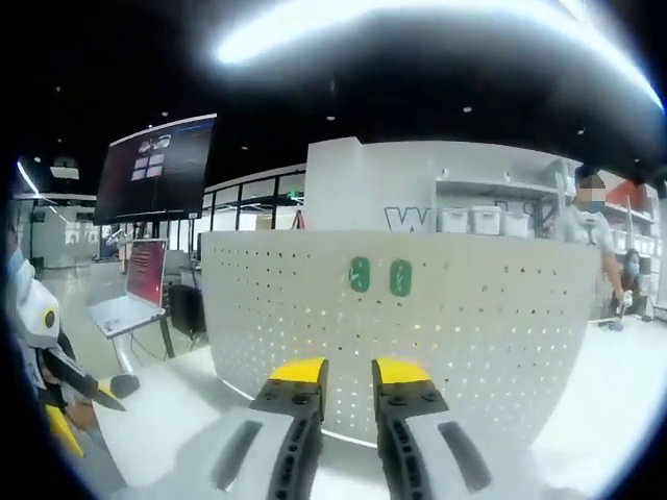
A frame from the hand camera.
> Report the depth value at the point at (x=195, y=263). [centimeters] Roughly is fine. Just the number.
252
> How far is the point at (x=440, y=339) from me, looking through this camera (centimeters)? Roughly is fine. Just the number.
24
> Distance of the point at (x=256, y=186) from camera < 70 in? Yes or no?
no
